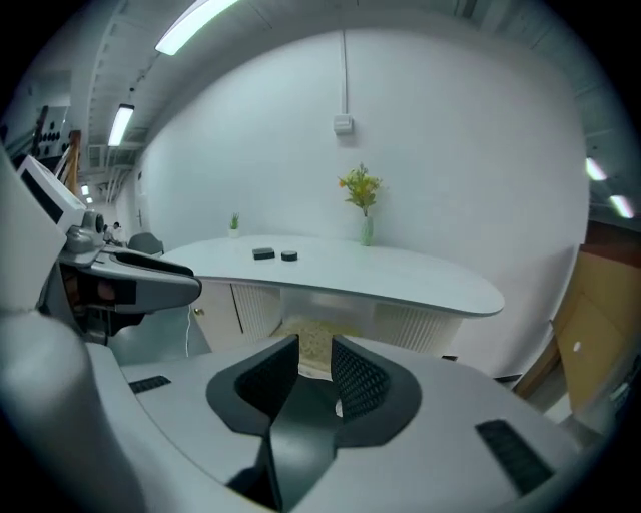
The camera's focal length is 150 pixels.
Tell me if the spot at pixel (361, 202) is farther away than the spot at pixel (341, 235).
No
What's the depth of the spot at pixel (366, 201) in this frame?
~24 inches
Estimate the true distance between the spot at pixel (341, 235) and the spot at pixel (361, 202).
~9 inches
